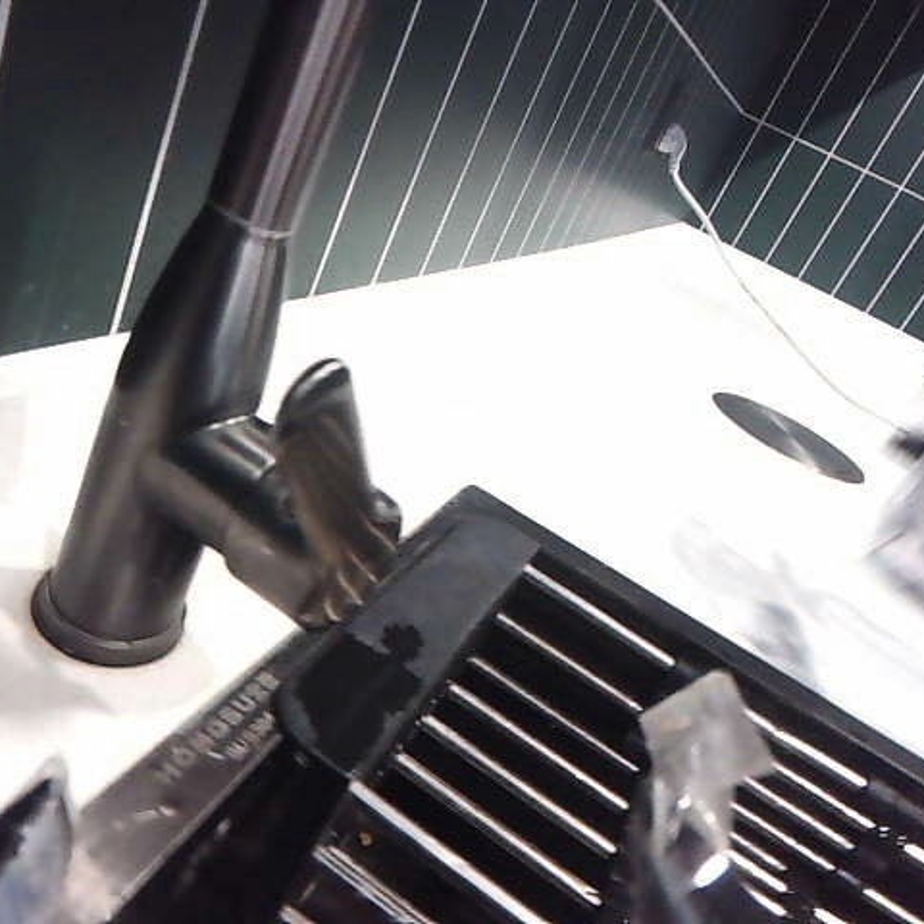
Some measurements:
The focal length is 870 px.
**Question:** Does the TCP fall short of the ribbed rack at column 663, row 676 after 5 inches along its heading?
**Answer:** yep

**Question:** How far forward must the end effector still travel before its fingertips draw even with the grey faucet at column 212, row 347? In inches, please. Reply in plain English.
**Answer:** Along the gripper's pointing direction, the grey faucet at column 212, row 347 lies ahead of the fingertips by 6.0 inches.

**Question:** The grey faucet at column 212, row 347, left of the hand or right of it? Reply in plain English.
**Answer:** The side of the gripper that the grey faucet at column 212, row 347 is on is the left.

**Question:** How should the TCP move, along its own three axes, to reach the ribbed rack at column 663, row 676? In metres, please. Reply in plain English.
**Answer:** Measured from the fingertips in the end effector's frame, the ribbed rack at column 663, row 676 lies 0.121 metres to the right, 0.219 metres down and 0.261 metres forward.

